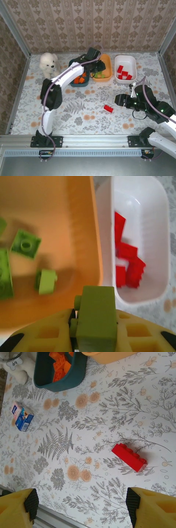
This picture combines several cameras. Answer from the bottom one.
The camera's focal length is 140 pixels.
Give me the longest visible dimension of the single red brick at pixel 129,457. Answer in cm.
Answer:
6.3 centimetres
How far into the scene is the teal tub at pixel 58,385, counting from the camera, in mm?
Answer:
394 millimetres
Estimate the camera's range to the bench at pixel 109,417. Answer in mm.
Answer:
335 millimetres
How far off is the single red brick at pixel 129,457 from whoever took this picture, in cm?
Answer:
26.3 centimetres
